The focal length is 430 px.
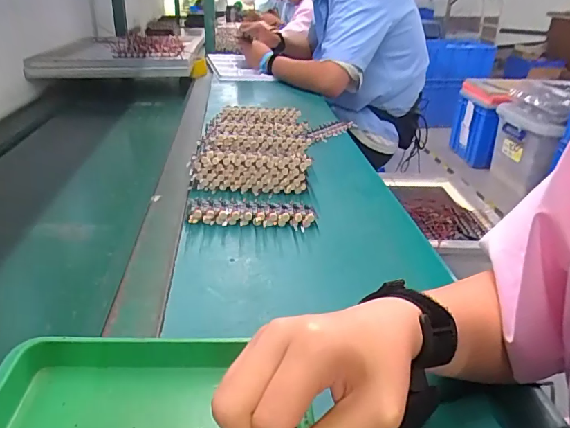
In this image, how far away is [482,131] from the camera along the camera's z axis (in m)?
2.671

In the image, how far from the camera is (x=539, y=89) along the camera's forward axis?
87.11 inches

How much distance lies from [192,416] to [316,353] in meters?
0.149

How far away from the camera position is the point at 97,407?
290mm

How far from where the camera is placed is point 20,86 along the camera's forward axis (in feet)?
3.518

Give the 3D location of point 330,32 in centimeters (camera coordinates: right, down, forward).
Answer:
(11.9, -48.7, 116.7)

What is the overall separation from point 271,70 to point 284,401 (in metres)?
1.232

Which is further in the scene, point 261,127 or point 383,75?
point 383,75

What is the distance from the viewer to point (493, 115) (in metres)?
2.580

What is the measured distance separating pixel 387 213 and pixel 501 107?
2069mm

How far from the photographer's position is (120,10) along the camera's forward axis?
2.078 metres

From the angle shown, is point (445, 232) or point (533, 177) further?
point (533, 177)

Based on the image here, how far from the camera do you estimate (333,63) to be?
1149mm

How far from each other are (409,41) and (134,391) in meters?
1.241

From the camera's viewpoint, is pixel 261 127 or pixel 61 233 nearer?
pixel 61 233

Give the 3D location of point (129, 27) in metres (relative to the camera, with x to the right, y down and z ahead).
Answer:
(-0.856, -1.025, 2.308)

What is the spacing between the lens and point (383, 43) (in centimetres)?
120.6

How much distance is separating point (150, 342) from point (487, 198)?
230.2 cm

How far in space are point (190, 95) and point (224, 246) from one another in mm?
641

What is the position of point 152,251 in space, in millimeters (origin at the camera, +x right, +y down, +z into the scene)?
(-150, 43, 476)

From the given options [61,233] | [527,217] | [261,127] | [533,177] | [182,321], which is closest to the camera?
[527,217]

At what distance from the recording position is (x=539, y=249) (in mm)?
271

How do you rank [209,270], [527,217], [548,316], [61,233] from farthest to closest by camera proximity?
[61,233], [209,270], [527,217], [548,316]
